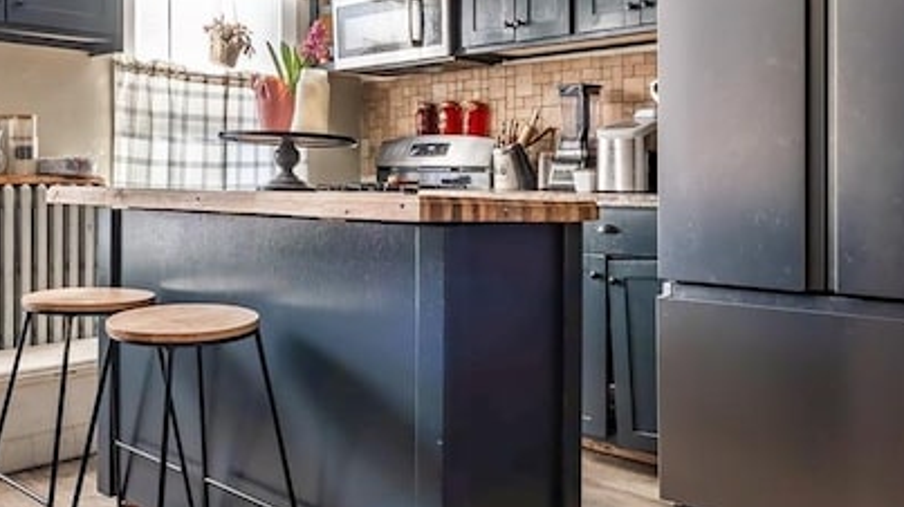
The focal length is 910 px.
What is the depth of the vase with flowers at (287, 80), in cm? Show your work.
Endpoints: (316, 17), (287, 130)
True span ≈ 30.6 cm
Apparent span = √((316 - 287)² + (130 - 17)²) = 117 px
Depth = focal length × true span / apparent span = 910 × 30.6 / 117 = 238.0 cm
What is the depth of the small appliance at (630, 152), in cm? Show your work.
Endpoints: (626, 122), (626, 192)
True span ≈ 26.3 cm
Apparent span = 192 - 122 = 70 px
Depth = focal length × true span / apparent span = 910 × 26.3 / 70 = 341.9 cm
